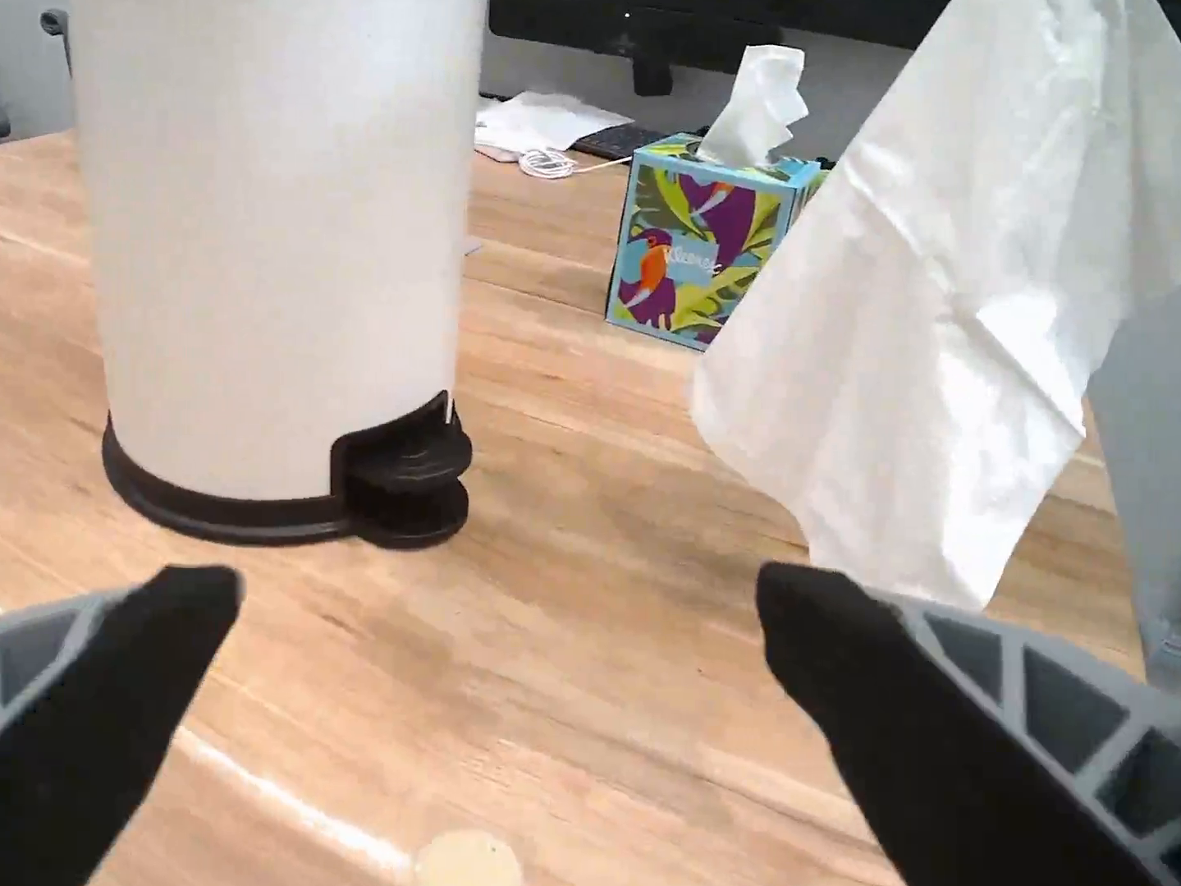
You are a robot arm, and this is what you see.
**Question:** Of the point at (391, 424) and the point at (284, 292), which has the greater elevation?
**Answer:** It's the point at (284, 292).

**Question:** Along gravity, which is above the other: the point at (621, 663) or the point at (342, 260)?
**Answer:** It's the point at (342, 260).

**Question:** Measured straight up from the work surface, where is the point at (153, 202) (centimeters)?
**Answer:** Its height is 15 cm.

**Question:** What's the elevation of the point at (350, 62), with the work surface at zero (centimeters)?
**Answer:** It's 20 cm up.

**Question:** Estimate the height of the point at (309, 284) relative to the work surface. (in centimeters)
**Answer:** It's 12 cm up.

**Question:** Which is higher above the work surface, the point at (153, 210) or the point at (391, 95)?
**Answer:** The point at (391, 95) is higher.

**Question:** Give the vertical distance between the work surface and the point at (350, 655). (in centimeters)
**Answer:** It's 0 cm up.

